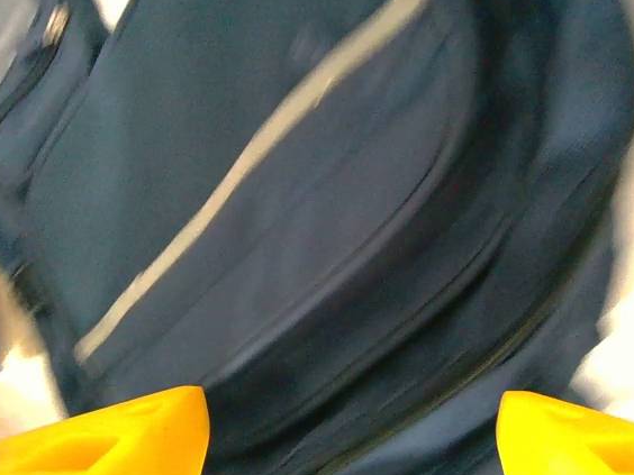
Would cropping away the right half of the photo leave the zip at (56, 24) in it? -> yes
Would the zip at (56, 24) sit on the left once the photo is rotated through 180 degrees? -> no
